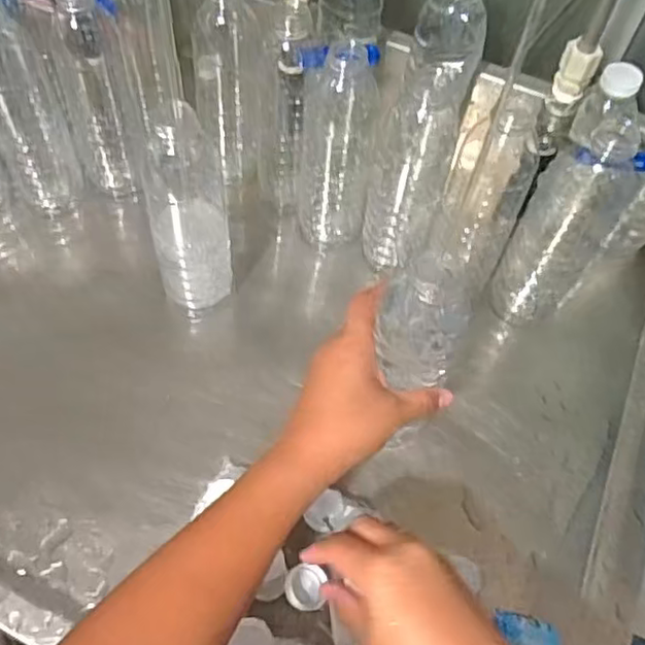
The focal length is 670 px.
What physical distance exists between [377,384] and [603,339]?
287mm

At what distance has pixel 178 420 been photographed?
0.56 metres

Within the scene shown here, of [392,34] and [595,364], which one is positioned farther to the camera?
[392,34]

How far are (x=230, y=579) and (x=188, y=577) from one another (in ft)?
0.08

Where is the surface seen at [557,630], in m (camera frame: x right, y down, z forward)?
(0.169, 0.221, 0.485)

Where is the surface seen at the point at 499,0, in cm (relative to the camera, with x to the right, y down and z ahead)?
(18.1, -33.0, 70.3)

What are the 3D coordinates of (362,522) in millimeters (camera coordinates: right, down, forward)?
(25, 128, 428)

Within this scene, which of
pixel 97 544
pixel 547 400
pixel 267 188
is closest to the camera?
pixel 97 544

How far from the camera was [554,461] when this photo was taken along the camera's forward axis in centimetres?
55.6

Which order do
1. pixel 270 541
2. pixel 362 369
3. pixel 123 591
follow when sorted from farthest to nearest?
pixel 362 369, pixel 270 541, pixel 123 591

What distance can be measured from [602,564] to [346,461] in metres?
0.23

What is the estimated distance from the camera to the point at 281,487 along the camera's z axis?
39.1cm

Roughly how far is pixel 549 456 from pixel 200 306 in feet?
1.06

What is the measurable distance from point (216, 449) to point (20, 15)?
15.29 inches

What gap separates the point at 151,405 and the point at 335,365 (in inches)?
8.28

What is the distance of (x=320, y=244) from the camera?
669 mm

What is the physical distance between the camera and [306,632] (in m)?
0.47

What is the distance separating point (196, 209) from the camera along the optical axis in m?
0.55

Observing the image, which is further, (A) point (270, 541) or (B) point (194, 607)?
(A) point (270, 541)

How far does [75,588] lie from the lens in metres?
0.47

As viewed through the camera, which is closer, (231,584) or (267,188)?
(231,584)

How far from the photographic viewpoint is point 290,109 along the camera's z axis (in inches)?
24.00

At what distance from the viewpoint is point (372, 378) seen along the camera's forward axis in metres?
0.44
